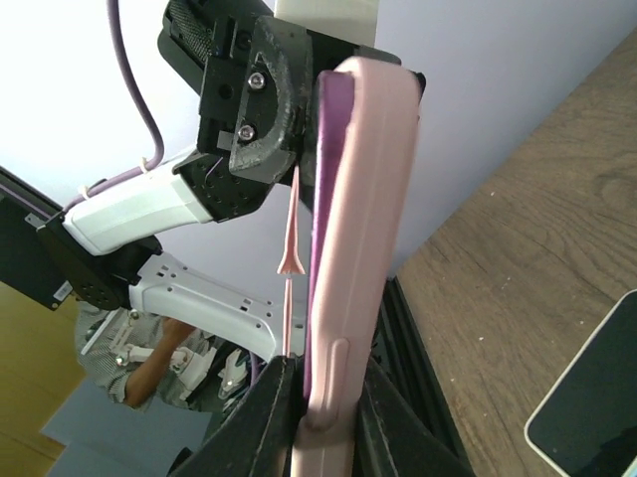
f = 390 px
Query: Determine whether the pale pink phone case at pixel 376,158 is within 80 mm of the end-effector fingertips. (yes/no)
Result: yes
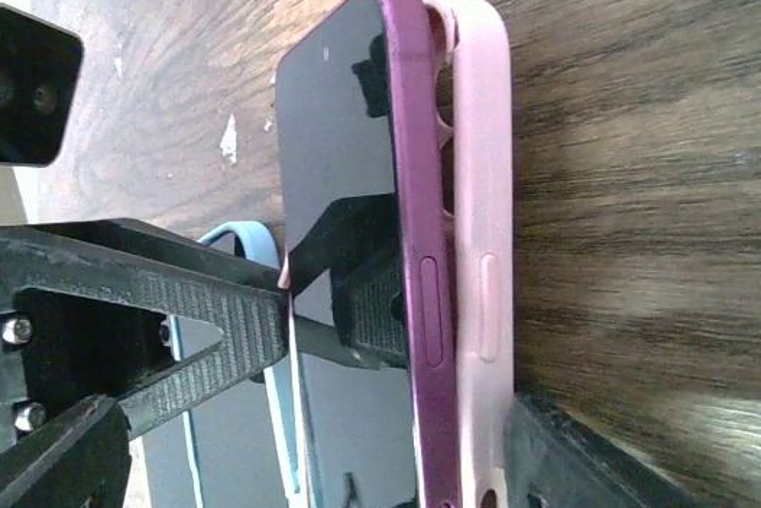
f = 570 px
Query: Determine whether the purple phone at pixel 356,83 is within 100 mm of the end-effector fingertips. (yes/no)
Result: yes
